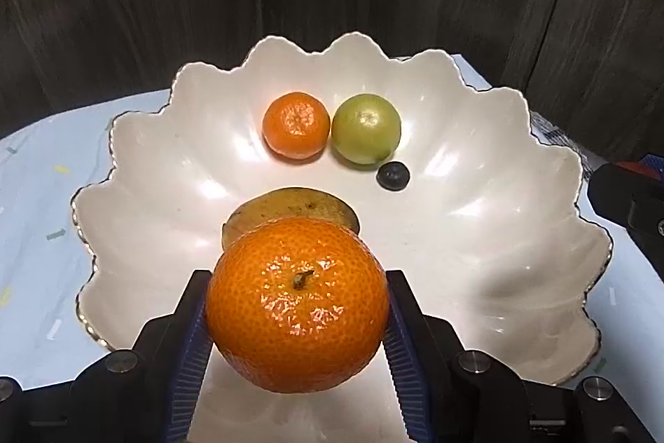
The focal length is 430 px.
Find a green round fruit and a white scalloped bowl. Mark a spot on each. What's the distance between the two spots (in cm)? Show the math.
Green round fruit: at (366, 127), depth ≈ 27.6 cm
White scalloped bowl: at (476, 254), depth ≈ 25.2 cm
Gap across the image ≈ 10.5 cm
Depth gap = 27.6 - 25.2 = 2.4 cm
Total distance = sqrt(gap across the image^2 + depth gap^2) = sqrt(10.5^2 + 2.4^2) = 10.8 cm
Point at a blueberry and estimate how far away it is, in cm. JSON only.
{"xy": [393, 174], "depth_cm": 28.5}
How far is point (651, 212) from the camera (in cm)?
9.9
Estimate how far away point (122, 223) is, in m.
0.223
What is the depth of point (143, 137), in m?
0.253
